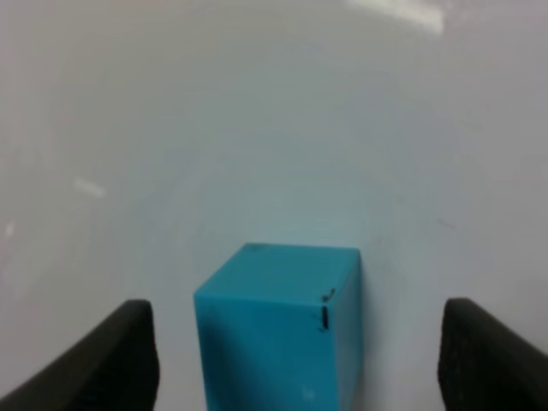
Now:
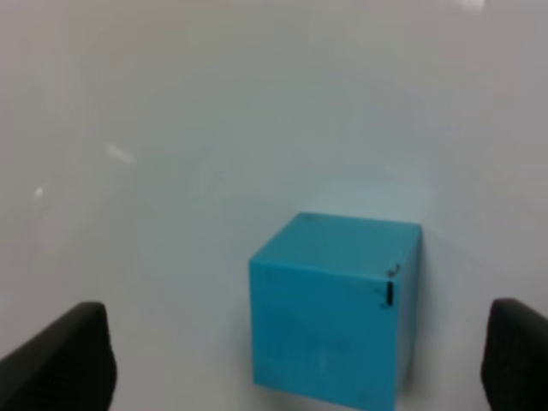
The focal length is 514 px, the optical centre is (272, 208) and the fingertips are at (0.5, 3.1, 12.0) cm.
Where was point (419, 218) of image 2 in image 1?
[357, 243]
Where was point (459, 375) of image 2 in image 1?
[404, 386]
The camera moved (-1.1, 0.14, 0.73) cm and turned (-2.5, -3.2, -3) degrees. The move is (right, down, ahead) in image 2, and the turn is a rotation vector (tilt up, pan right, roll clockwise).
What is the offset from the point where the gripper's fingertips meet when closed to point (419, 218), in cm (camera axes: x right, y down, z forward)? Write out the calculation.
Match in image 1: (357, 243)
Lens distortion: small
With the camera's turn undone = (357, 243) rotated by (2.5, 3.2, 3) degrees = (385, 226)
Disparity in x = 385 - 419 = -34 px
Pixels from centre = 385 - 272 = 113 px
Depth = (focal length · move right - pixels from centre · move ahead) / disparity = (514 · (-1.1) - 113 · 0.73) / (-34) = (-565.4 - 82.49) / (-34) = -647.89 / (-34) = 19.1 cm
Right of the camera = (x - centre x) · depth / focal length = (419 - 272) · 19.1 / 514 = 5.5 cm
Down from the camera = (y - centre y) · depth / focal length = (218 - 208) · 19.1 / 514 = 0.4 cm
Offset = (right, down, depth) - fingertips = (5.5, 0.4, 19.1) - (0.5, 3.1, 12.0) = (5.0, -2.7, 7.1) cm
Between the fingers? no
